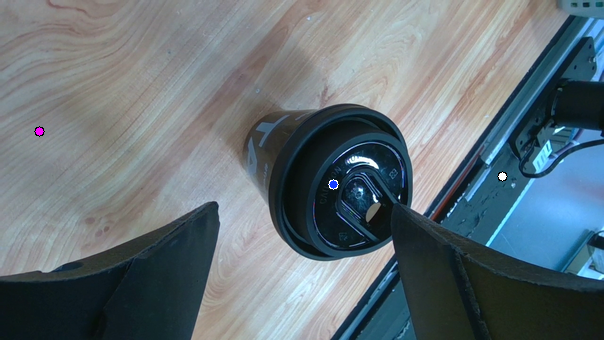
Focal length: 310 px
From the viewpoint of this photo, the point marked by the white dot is 431 mm away.
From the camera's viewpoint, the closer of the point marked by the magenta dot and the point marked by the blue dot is the point marked by the blue dot.
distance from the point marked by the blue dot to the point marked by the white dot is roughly 387 mm
